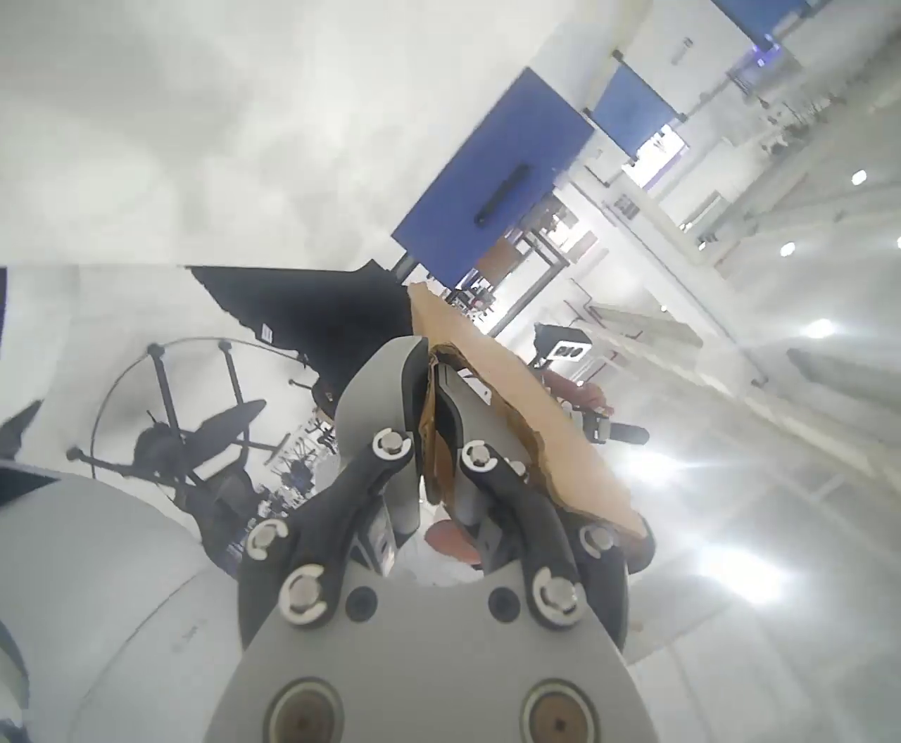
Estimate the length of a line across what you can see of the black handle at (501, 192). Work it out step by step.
Physical size ≈ 14.1 cm
Opposite edges: (475, 224), (527, 164)
Size in the image = √((527 − 475)² + (224 − 164)²) = 79 px
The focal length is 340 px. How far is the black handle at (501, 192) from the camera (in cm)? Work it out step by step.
Depth = focal length × physical size ÷ size in the image = 340 × 14.1 ÷ 79 = 60.7 cm
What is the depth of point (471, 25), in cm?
33.2
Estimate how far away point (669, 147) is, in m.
5.24
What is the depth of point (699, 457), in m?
4.88
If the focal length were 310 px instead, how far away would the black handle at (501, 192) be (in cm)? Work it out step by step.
Depth = focal length × physical size ÷ size in the image = 310 × 14.1 ÷ 79 = 55.3 cm
